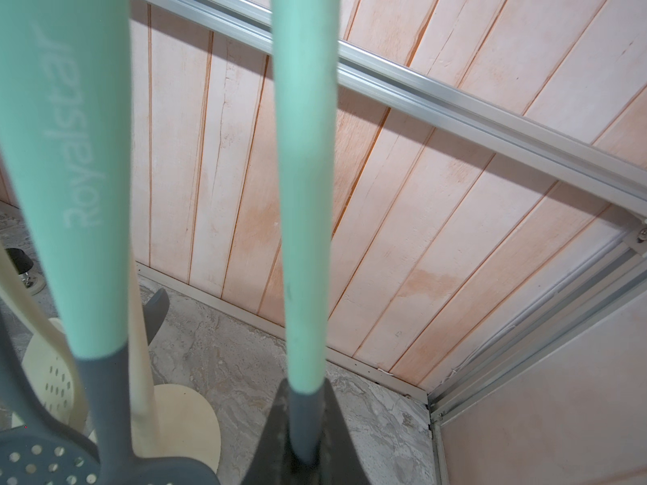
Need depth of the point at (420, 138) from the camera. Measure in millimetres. About 296mm
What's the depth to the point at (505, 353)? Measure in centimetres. About 39cm
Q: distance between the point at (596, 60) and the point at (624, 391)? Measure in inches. About 11in
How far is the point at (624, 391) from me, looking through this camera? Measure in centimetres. About 29cm
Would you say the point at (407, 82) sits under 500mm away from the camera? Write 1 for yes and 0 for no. 1
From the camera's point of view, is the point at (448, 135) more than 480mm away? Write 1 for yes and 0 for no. 0
